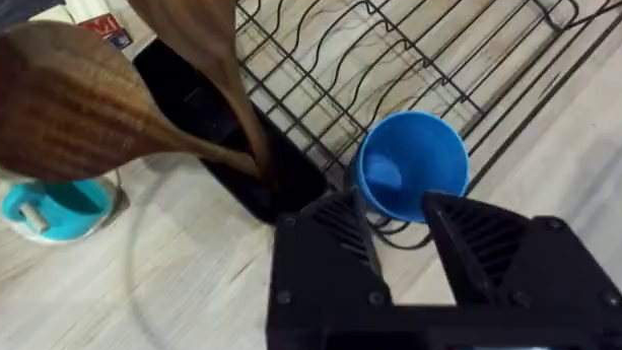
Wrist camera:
Give me the depth of the bright blue cup at column 412, row 162. (Unit: millimetres) 322mm
Between the teal mug at column 56, row 207 and pixel column 320, row 92, which is further from where the shot was taken? Pixel column 320, row 92
Need depth of the dark utensil holder at column 245, row 183 from the camera. (Unit: millimetres) 286mm
Compute the depth of pixel column 121, row 304 in camera coordinates. (Unit: millimetres) 341mm
does pixel column 123, row 318 sit closer to the lens than pixel column 459, row 150 does No
Compared with pixel column 155, row 117, is pixel column 114, row 188 closer to the camera? No
what is distance of pixel column 389, row 158 to the camera
(Unit: millimetres) 346mm
